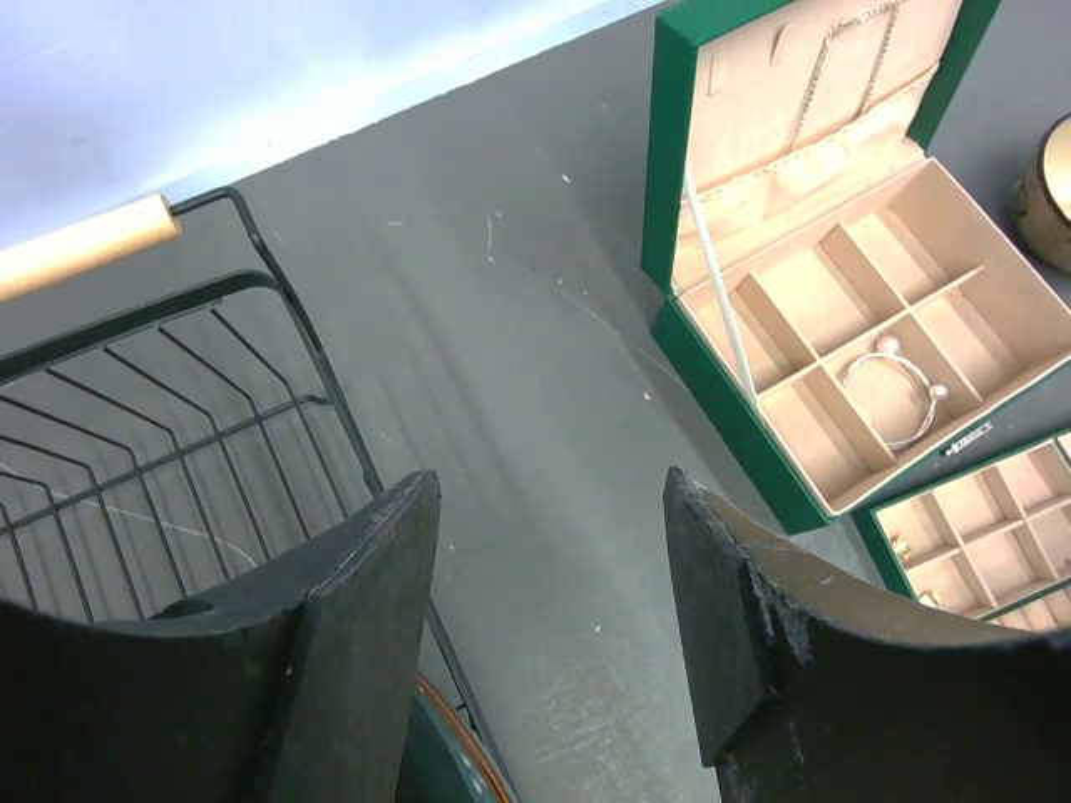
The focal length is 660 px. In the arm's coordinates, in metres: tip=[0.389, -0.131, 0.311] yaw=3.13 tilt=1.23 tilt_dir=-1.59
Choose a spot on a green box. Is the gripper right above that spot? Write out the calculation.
Green box: pixel (693, 24)
Going straight down, the gripper lands at: (536, 590)
Offset right in the picture ≈ 0.064 m
Offset up in the picture ≈ 0.220 m
Picture right, in the arm's axes = (cos(yaw), sin(yaw)) = (cos(3.13), sin(3.13)) = (-1.000, 0.012)
Picture up, in the arm's axes = (-sin(yaw), cos(yaw)) = (-0.012, -1.000)
Move = offset right * picture right + offset up * picture up = 0.064 * (-1.000, 0.012) + 0.220 * (-0.012, -1.000) = (-0.067, -0.219) m
Goal = tip + move = (0.389, -0.131) + (-0.067, -0.219) = (0.322, -0.350) m
Length of the move = sqrt((-0.067)^2 + (-0.219)^2) = 0.229 m
Lined up (within 0.02 m)? 0.229 >= 0.02, so no
